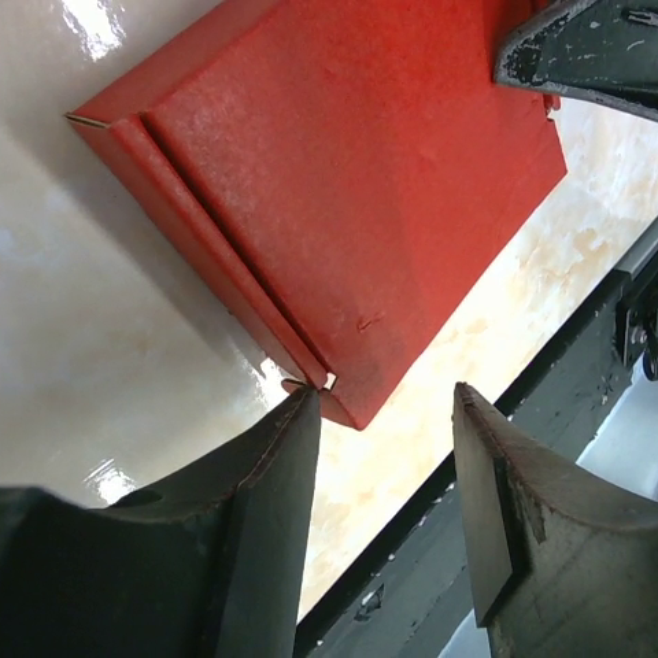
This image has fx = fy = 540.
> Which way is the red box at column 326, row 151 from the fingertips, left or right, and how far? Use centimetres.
1.4 centimeters left
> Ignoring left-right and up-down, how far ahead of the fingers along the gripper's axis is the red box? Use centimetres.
2.8 centimeters
